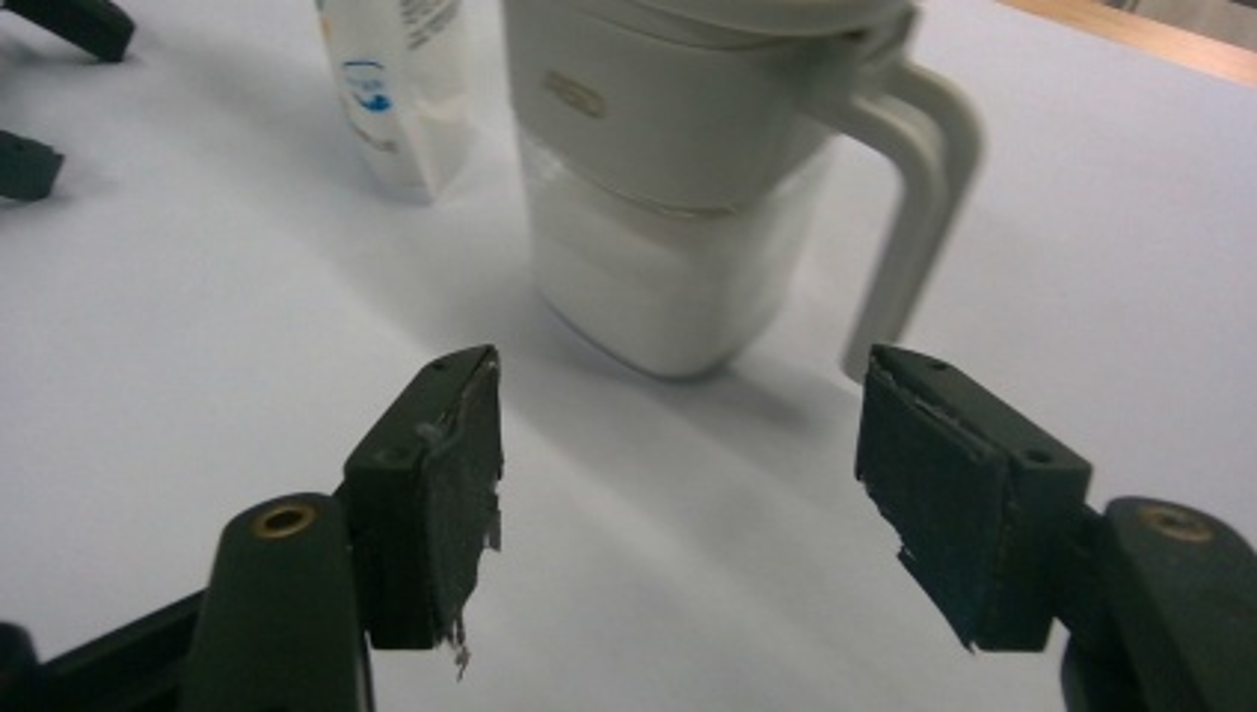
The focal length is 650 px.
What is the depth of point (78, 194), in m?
0.235
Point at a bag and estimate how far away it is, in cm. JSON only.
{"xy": [392, 90], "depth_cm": 20.6}
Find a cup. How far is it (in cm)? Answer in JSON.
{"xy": [698, 179], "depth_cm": 13.5}
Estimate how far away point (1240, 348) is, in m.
0.209
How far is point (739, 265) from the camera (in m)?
0.163
